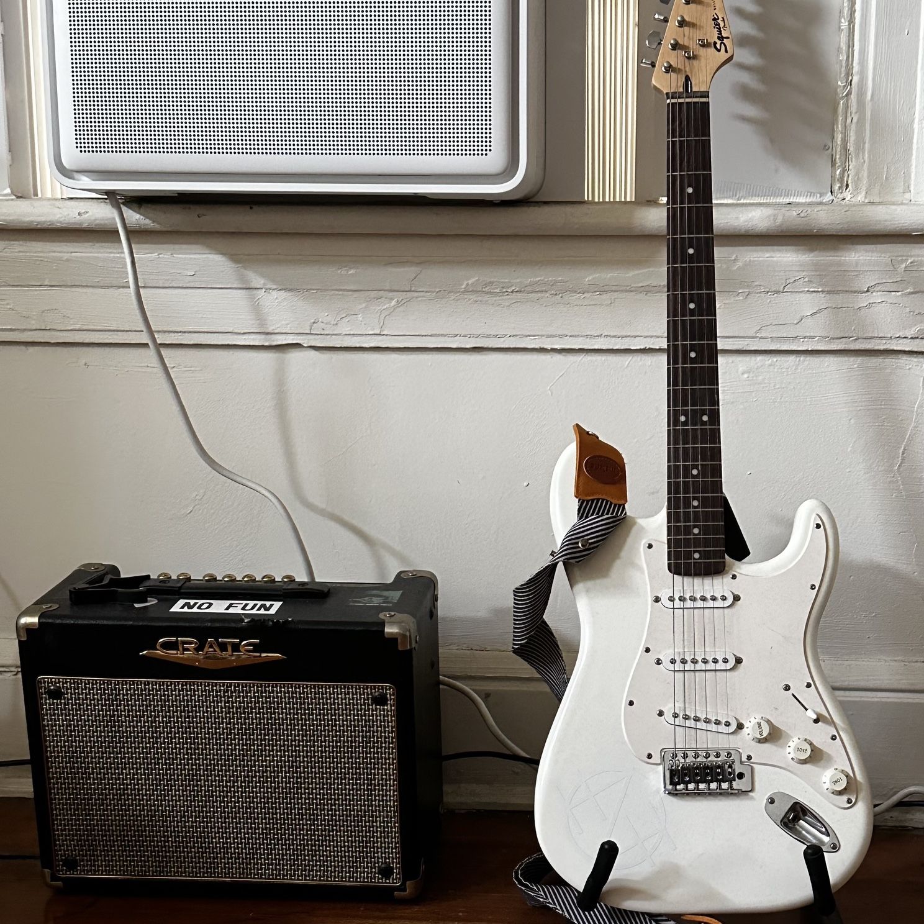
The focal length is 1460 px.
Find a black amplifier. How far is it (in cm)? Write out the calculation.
Position in the image: (235, 731)
Edges: (28, 716), (438, 742)
Span in pixels = sqrt((438 - 28)^2 + (742 - 716)^2) = 411 px
Actual span: about 39.3 cm
Depth = focal length * actual span / span in pixels = 1460 * 39.3 / 411 = 139.6 cm
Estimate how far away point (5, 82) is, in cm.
153.1
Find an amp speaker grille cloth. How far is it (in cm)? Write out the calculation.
Position in the image: (221, 780)
Edges: (47, 766), (397, 791)
Span in pixels = sqrt((397 - 47)^2 + (791 - 766)^2) = 351 px
Actual span: about 33.6 cm
Depth = focal length * actual span / span in pixels = 1460 * 33.6 / 351 = 139.8 cm
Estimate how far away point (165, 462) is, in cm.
159.9
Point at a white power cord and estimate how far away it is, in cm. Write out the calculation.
Position in the image: (178, 397)
Edges: (106, 195), (308, 577)
Span in pixels = sqrt((308 - 106)^2 + (577 - 195)^2) = 432 px
Actual span: about 46.2 cm
Depth = focal length * actual span / span in pixels = 1460 * 46.2 / 432 = 156.1 cm
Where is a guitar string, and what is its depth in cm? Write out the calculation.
Position in the image: (704, 363)
Edges: (698, 58), (704, 729)
Span in pixels = sqrt((704 - 698)^2 + (729 - 58)^2) = 671 px
Actual span: about 61.7 cm
Depth = focal length * actual span / span in pixels = 1460 * 61.7 / 671 = 134.3 cm
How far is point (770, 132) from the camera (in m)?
1.486
